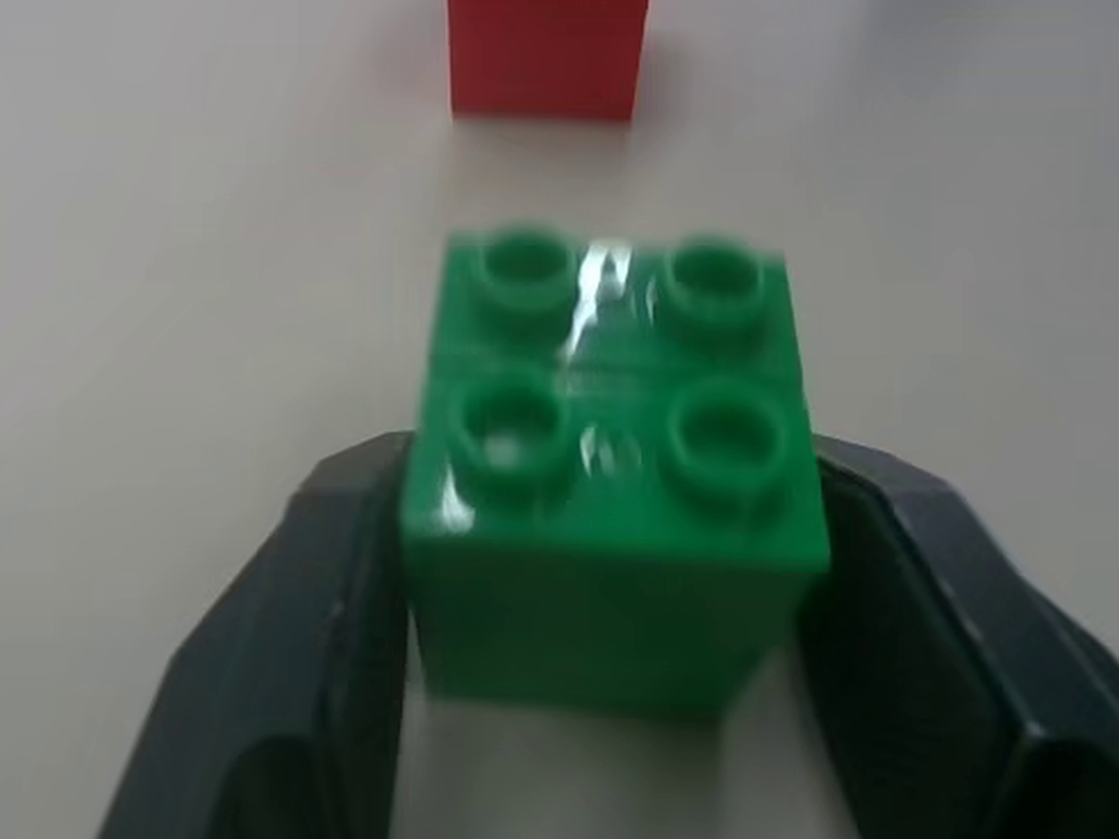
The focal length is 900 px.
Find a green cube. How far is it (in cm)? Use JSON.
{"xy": [617, 533], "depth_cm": 7.0}
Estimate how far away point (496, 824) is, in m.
0.086
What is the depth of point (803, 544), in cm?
6.9
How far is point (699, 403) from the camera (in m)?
0.073
